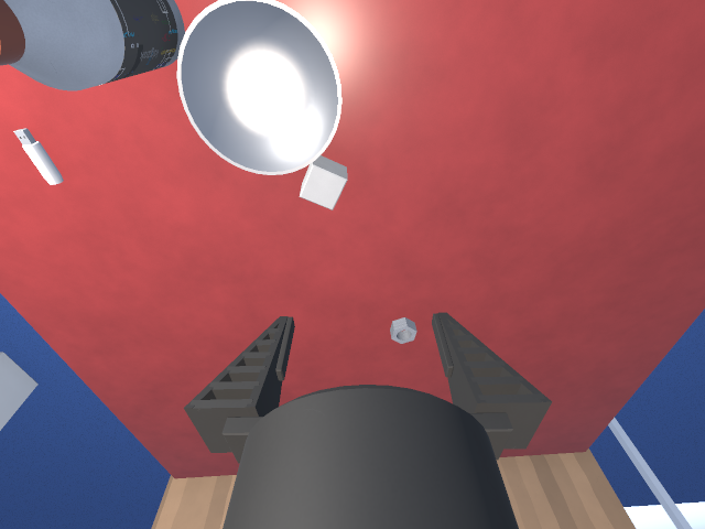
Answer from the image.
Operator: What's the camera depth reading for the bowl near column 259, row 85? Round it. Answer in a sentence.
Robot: The depth is 11 inches.
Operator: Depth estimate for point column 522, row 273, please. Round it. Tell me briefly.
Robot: 16 inches.
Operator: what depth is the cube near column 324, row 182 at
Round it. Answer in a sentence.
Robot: The camera is 12 inches from the cube near column 324, row 182.
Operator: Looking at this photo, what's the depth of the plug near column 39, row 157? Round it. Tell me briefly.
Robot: Maybe 12 inches.
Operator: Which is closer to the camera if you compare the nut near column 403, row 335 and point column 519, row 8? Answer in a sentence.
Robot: Point column 519, row 8 sits closer.
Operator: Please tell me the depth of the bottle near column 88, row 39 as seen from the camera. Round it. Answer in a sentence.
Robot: Its depth is about 6 inches.
